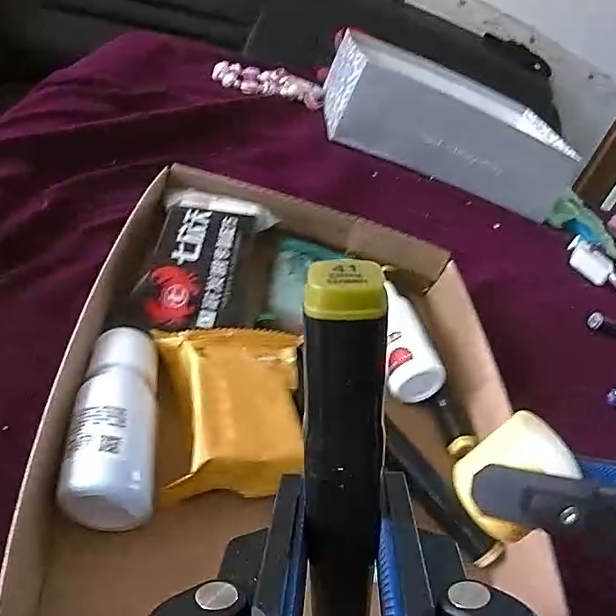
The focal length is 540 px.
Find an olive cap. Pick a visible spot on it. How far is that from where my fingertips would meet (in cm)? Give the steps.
Where the fingertips would meet: pixel (333, 497), depth ≈ 13.1 cm
Olive cap: pixel (345, 294), depth ≈ 8.3 cm
Forward = object depth − fingertip depth = 8.3 − 13.1 = -4.8 cm
Right of the fingertips ≈ 0.2 cm
Down from the fingertips ≈ -4.4 cm
Straight-line distance = √(forward² + right² + down²) = √((-4.8)² + 0.2² + (-4.4)²) = 6.5 cm
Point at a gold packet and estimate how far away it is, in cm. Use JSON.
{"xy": [239, 421], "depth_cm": 19.5}
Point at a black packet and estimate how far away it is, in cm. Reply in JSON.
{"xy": [191, 280], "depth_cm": 23.2}
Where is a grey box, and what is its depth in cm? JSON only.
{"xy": [446, 130], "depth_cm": 51.4}
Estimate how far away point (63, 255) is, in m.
0.26
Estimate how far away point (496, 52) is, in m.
1.45
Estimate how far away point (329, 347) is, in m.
0.09
